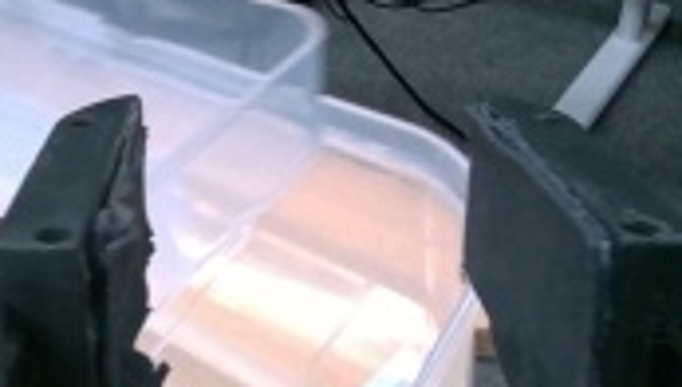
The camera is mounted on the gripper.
[request] How far is the spot at pixel (561, 353) from me, looking through this camera? Round it. Reply in plain English.
[reply] 8 cm.
[request] How far is the spot at pixel (41, 381) from me, looking through this camera? Round it. Reply in plain English.
[reply] 7 cm.
[request] How far is the spot at pixel (356, 65) from me, looking through this camera? Round it. Reply in plain English.
[reply] 166 cm.
[request] How far is the spot at pixel (589, 9) from me, looking through this camera? Round it. Reply in plain English.
[reply] 177 cm.
